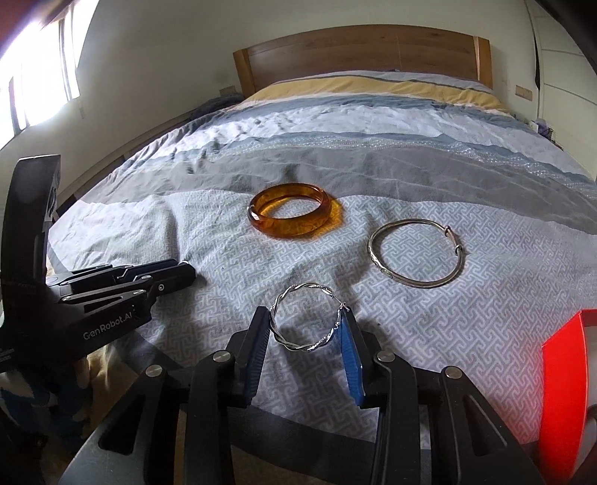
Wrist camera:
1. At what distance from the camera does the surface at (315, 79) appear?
Around 100.7 centimetres
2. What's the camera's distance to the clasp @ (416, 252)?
Around 14.2 centimetres
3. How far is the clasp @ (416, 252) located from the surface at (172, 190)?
Around 34.4 centimetres
